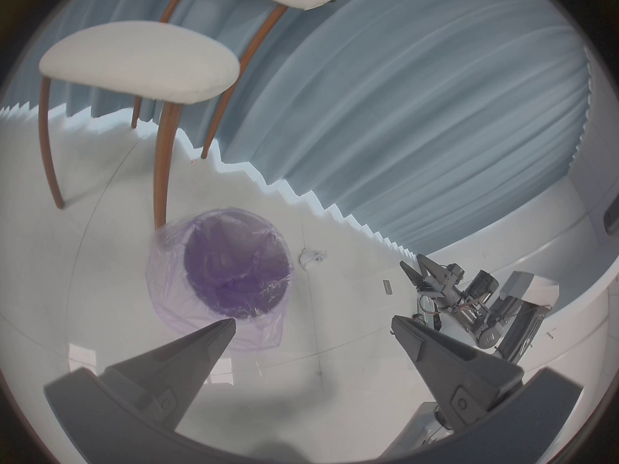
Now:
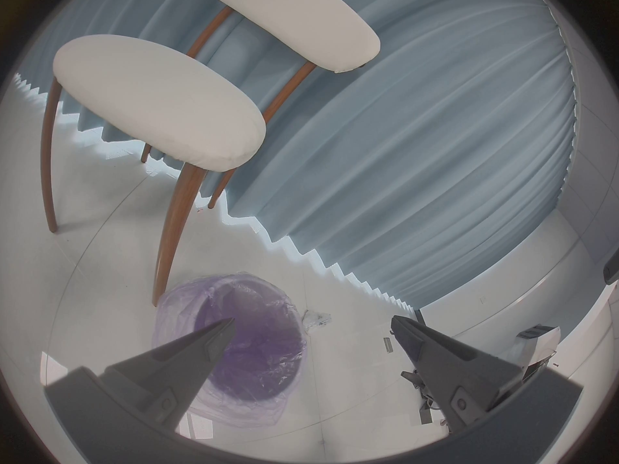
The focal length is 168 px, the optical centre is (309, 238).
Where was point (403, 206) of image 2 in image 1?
[399, 143]
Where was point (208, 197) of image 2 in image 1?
[200, 148]
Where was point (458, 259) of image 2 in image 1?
[462, 207]
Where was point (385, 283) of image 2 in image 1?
[386, 227]
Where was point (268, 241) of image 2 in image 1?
[264, 184]
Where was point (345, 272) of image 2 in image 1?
[344, 214]
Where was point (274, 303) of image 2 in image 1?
[260, 231]
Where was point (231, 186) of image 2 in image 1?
[221, 133]
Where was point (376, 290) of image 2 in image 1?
[377, 234]
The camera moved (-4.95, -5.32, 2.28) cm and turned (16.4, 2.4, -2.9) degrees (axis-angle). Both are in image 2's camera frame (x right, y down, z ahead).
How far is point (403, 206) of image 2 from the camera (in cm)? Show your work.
Match in image 1: (399, 143)
Lens distortion: too large to triangulate
Depth by eye: about 72.0 cm
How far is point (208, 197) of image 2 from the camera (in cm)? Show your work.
Match in image 1: (200, 148)
Lens distortion: too large to triangulate
Depth by eye: about 58.9 cm
